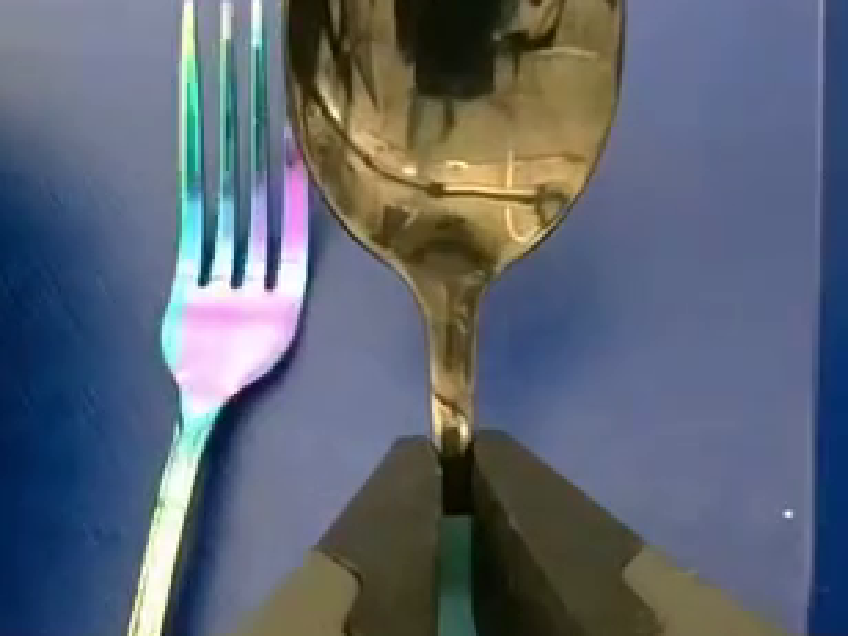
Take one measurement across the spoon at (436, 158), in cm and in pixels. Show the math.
Real span ≈ 3.4 cm
Opposite edges: (306, 158), (596, 158)
Span in the image = 596 - 306 = 290 px
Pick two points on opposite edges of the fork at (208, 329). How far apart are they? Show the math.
Real span ≈ 2.3 cm
Opposite edges: (162, 325), (294, 337)
Span in the image = sqrt((294 - 162)^2 + (337 - 325)^2) = 133 px
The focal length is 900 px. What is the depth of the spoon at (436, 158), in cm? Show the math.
Distance from the camera = focal length * real span / span in the image = 900 * 3.4 / 290 = 10.6 cm
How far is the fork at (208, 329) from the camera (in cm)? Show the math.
Distance from the camera = focal length * real span / span in the image = 900 * 2.3 / 133 = 15.6 cm
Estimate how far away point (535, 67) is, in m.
0.102
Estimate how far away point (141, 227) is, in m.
0.165
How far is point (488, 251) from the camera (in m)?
0.105
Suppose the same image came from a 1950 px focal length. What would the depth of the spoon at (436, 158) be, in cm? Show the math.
Distance from the camera = focal length * real span / span in the image = 1950 * 3.4 / 290 = 22.9 cm
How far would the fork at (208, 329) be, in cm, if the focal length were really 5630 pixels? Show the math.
Distance from the camera = focal length * real span / span in the image = 5630 * 2.3 / 133 = 97.4 cm
